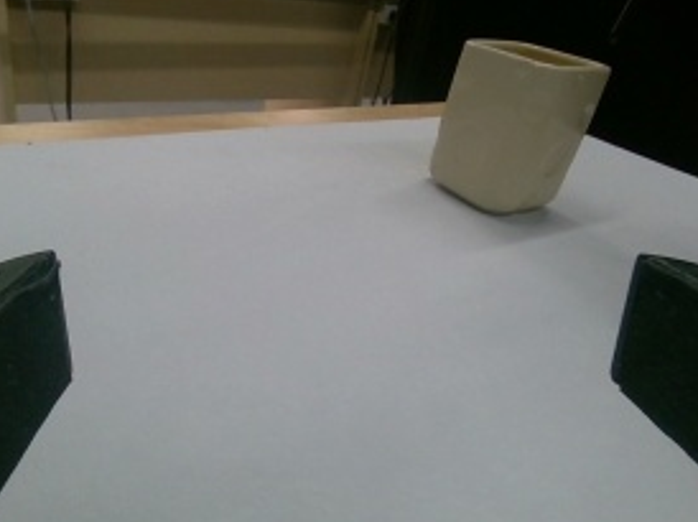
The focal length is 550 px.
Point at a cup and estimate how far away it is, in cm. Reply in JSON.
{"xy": [523, 95], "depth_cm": 35.5}
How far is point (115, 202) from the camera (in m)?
0.333
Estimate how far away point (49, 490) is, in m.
0.172
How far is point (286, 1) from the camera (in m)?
1.659
